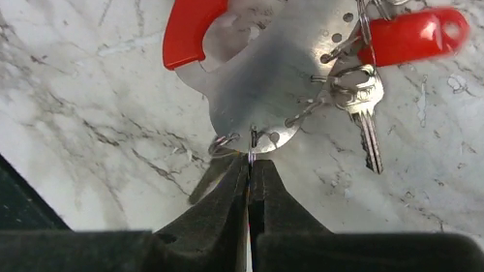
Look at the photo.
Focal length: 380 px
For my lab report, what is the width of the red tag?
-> 2.1 cm
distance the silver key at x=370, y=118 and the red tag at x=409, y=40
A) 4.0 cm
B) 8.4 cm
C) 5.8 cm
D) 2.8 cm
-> A) 4.0 cm
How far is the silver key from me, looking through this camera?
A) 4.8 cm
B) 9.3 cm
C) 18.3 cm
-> C) 18.3 cm
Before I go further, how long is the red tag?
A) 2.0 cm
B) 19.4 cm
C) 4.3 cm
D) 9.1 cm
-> C) 4.3 cm
